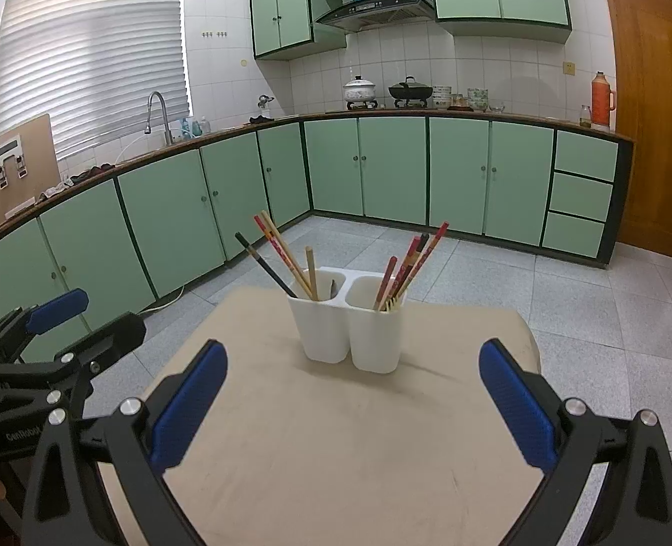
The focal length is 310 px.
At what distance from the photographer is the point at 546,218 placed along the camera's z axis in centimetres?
139.2

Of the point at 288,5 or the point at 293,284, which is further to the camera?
the point at 288,5

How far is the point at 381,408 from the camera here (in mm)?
364

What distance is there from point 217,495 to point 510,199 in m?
1.771

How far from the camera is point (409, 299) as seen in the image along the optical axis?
1.370m

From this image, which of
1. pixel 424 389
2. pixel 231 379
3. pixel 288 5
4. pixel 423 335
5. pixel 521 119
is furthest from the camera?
pixel 288 5

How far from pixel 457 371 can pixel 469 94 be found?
1.626 m

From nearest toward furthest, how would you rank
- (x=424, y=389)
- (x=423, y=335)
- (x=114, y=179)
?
(x=424, y=389) < (x=423, y=335) < (x=114, y=179)

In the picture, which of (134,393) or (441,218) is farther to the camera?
(441,218)

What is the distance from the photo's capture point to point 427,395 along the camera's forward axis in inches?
14.54

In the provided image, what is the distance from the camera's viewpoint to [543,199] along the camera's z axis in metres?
1.354

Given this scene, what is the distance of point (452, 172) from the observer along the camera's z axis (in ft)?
5.265

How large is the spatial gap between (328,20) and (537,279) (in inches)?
82.40

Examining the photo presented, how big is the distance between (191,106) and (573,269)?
270.2cm

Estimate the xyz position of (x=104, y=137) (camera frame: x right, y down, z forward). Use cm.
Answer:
(-144.6, -80.2, 134.2)

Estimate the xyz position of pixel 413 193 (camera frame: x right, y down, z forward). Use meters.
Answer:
(0.480, -0.494, 1.824)

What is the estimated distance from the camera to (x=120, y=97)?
4.375 ft

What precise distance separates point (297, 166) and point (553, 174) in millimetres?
1688

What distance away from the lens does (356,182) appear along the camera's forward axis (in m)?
2.020

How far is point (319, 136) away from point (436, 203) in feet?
3.074

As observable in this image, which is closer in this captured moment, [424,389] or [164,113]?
[424,389]

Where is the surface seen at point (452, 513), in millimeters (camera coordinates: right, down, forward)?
(115, 252, 227)

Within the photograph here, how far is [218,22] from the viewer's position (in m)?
1.639
